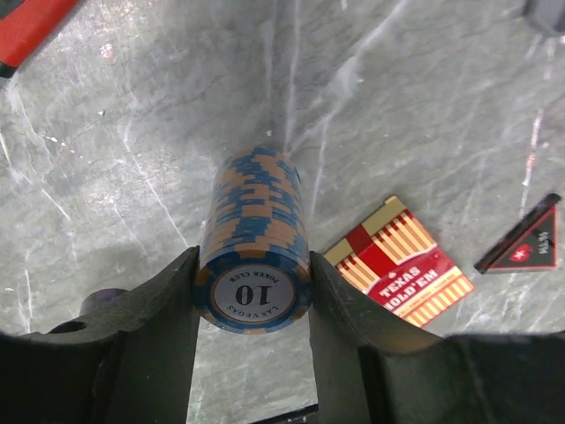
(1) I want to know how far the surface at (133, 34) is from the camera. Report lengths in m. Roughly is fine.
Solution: The surface at (133, 34) sits about 0.16 meters away.
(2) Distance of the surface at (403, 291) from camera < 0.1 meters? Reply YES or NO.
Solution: NO
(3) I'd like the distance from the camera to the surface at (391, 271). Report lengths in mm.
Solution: I'd estimate 232 millimeters.
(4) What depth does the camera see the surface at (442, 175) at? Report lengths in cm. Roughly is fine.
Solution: Looks like 23 centimeters.
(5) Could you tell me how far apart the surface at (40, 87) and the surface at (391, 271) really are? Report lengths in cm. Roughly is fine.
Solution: Roughly 21 centimeters in a straight line.
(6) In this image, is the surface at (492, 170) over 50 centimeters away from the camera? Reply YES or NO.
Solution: NO
